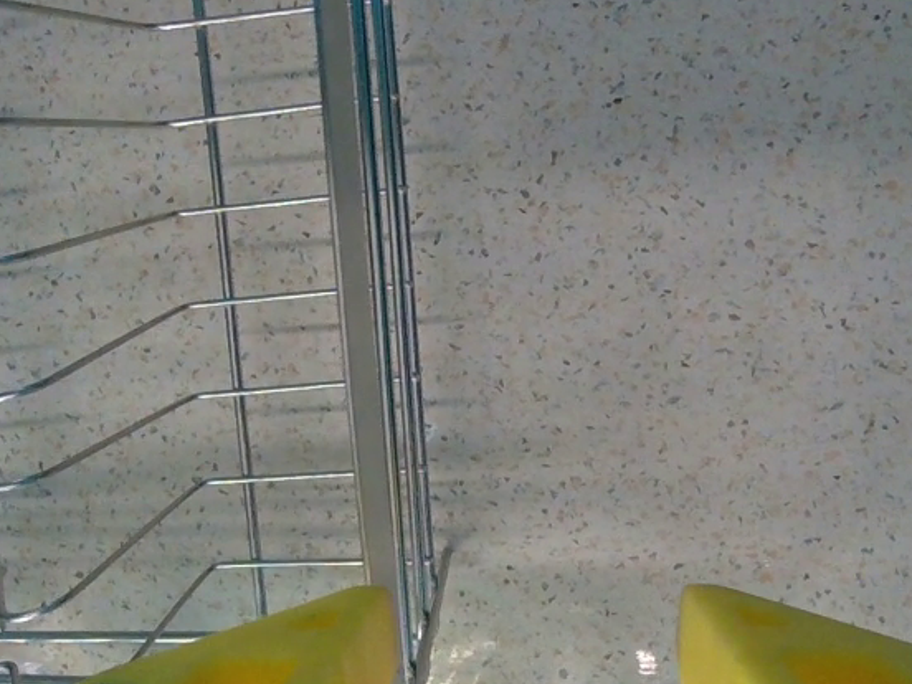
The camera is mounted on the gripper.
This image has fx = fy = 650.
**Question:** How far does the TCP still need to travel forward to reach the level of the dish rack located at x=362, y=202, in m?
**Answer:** 0.059 metres.

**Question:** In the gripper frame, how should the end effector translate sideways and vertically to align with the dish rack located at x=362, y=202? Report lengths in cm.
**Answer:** Left 3.3 centimetres and up 4.8 centimetres.

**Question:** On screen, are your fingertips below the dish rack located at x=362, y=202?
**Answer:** Yes.

